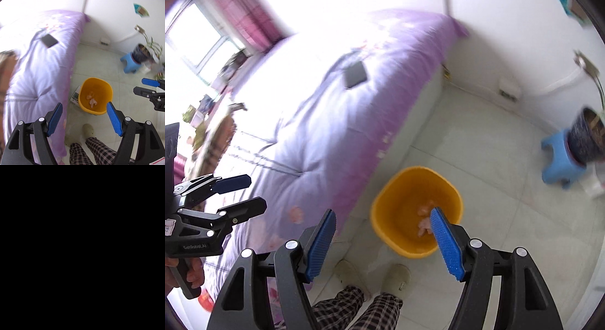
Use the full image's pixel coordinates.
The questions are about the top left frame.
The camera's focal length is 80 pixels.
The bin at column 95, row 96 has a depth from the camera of 67.0 cm.
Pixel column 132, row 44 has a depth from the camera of 89.6 cm.
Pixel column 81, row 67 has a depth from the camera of 93.8 cm.
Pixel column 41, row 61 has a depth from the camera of 35.9 cm.
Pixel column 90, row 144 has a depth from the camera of 49.7 cm.
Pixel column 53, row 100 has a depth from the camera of 32.0 cm.
